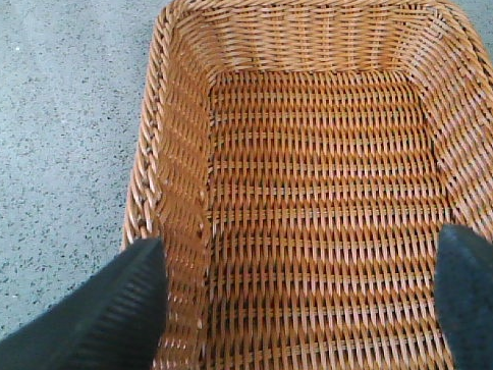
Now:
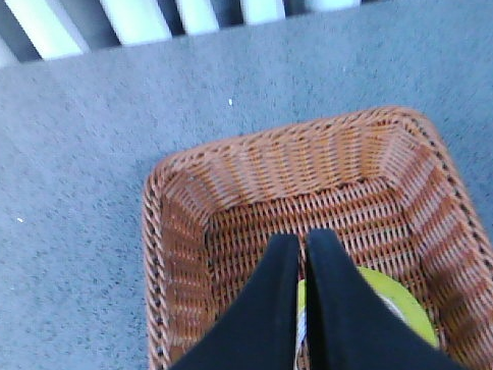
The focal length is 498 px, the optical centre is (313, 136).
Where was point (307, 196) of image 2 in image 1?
[322, 73]
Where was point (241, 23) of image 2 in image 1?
out of view
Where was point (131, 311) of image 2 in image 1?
[120, 145]
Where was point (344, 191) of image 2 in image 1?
[362, 76]
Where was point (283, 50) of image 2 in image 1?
out of view
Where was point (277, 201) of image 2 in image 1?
[290, 73]
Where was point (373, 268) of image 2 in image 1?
[381, 146]
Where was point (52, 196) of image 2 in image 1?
[55, 34]
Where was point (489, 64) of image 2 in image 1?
out of view
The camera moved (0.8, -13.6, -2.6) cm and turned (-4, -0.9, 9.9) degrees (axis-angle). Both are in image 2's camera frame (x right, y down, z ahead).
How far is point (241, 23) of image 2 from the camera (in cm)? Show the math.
In image 1: out of view, so can't triangulate
Depth by eye ~ 60.9 cm
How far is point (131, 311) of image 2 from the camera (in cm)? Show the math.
In image 1: (120, 145)
Lens distortion: small
Corrected for the turn = (120, 145) rotated by (4, 0.9, -9.9) degrees = (131, 143)
Disparity in y = 143 - 311 = -168 px
Pixels from centre = 143 - 136 = 7 px
Depth = (focal length * move down - pixels from centre * move ahead) / disparity = (498 * (-13.6) - 7 * (-2.6)) / (-168) = (-6772.8 - (-18.2)) / (-168) = -6754.6 / (-168) = 40.2 cm
